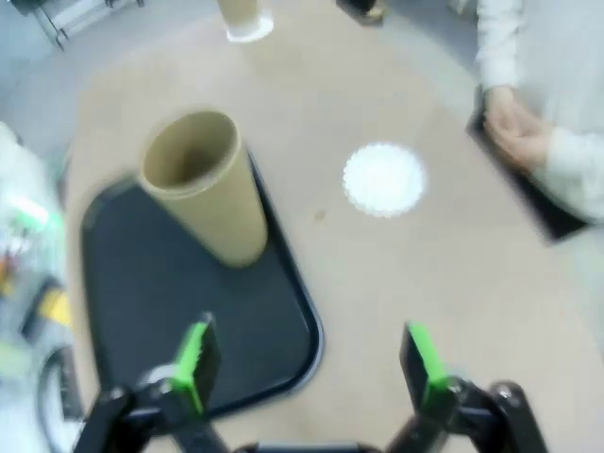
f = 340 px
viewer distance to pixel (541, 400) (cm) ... 26.7
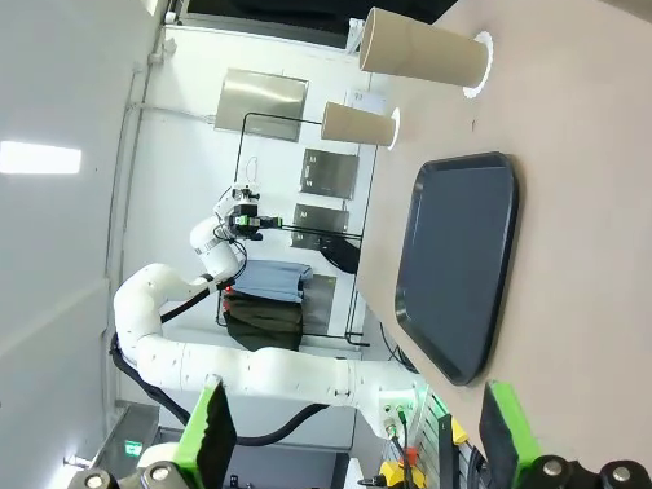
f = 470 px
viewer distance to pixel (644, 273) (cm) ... 26.0
